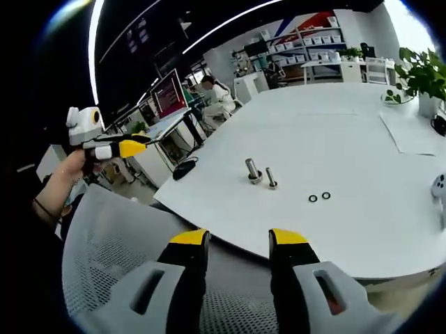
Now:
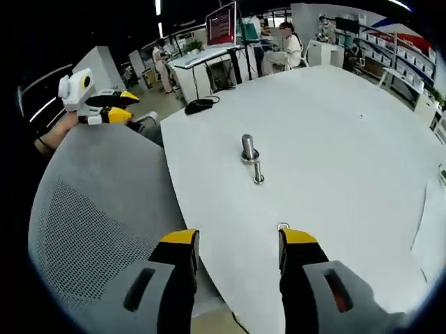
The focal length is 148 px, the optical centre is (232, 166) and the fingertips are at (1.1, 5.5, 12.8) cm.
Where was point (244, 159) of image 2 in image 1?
[253, 179]
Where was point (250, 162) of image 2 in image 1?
[258, 179]
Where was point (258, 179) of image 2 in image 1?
[273, 185]
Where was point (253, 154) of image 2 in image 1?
[257, 174]
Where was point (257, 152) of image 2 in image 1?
[259, 171]
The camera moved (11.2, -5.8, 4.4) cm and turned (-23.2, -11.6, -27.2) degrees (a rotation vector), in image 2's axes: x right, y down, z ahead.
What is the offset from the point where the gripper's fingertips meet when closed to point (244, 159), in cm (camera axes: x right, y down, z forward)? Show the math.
Match in image 1: (253, 179)
Lens distortion: small
With the camera's turn undone = (253, 179) rotated by (23.2, 11.6, 27.2) degrees = (291, 136)
Parallax in x = 291 − 244 = 47 px
Pixels from centre = 291 − 232 = 59 px
Depth = (focal length × move right − pixels from centre × move ahead) / parallax = (148 × 11.2 − 59 × 4.4) / 47 = (1657.6 − 259.6) / 47 = 1398 / 47 = 29.7 cm
Right of the camera = (x − centre x) × depth / focal length = (244 − 232) × 29.7 / 148 = 2.4 cm
Down from the camera = (y − centre y) × depth / focal length = (159 − 166) × 29.7 / 148 = -1.4 cm
From the fingertips = (right, down, depth) − fingertips = (2.4, -1.4, 29.7) − (1.1, 5.5, 12.8) = (1.3, -6.9, 16.9) cm
Would closing now pinch that exact spot? no
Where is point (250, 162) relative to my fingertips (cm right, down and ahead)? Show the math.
Match in image 1: (258, 179)
Lens distortion: small
With the camera's turn undone = (258, 179) rotated by (23.2, 11.6, 27.2) degrees = (296, 138)
Parallax in x = 296 − 250 = 46 px
Pixels from centre = 296 − 232 = 64 px
Depth = (focal length × move right − pixels from centre × move ahead) / parallax = (148 × 11.2 − 64 × 4.4) / 46 = (1657.6 − 281.6) / 46 = 1376 / 46 = 29.9 cm
Right of the camera = (x − centre x) × depth / focal length = (250 − 232) × 29.9 / 148 = 3.6 cm
Down from the camera = (y − centre y) × depth / focal length = (162 − 166) × 29.9 / 148 = -0.8 cm
From the fingertips = (right, down, depth) − fingertips = (3.6, -0.8, 29.9) − (1.1, 5.5, 12.8) = (2.5, -6.3, 17.1) cm
Would closing now pinch that exact spot? no
